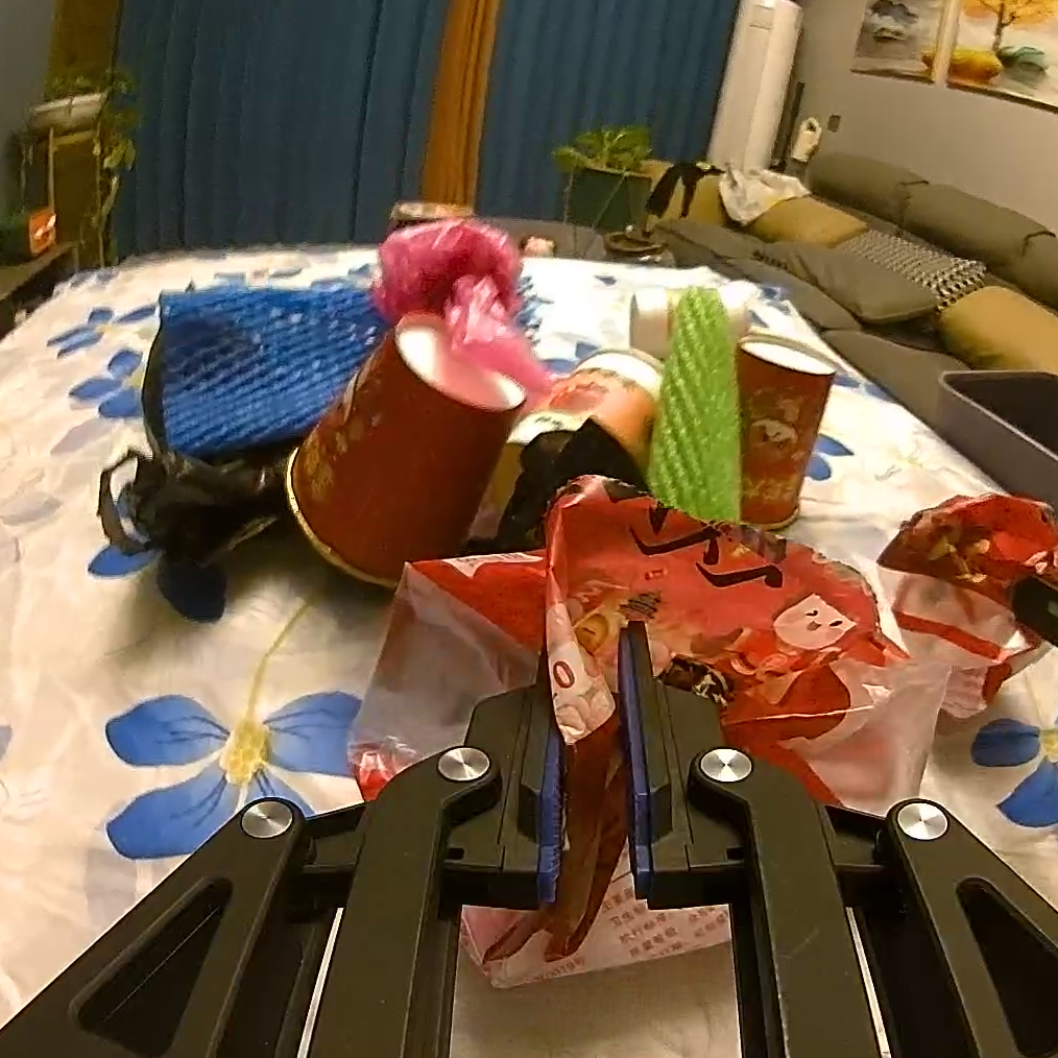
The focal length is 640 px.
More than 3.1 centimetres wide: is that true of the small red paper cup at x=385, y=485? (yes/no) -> yes
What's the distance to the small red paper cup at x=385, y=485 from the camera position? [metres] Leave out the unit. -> 0.206
